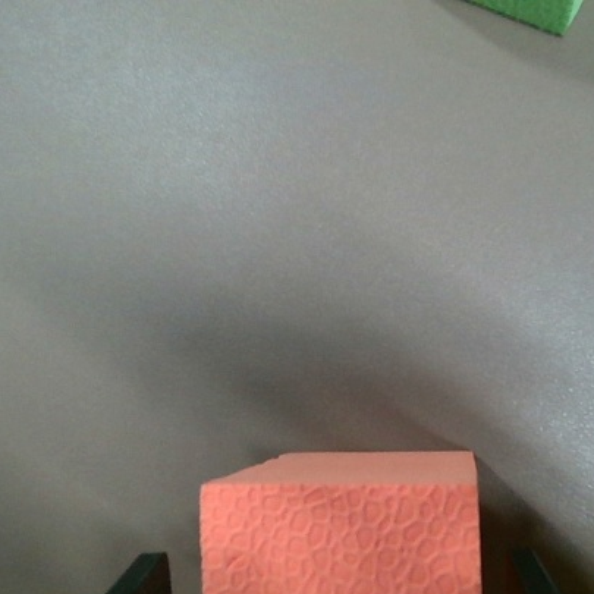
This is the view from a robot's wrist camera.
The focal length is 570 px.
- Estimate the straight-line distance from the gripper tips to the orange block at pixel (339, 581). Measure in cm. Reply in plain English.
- I'd put it at 5.1 cm.
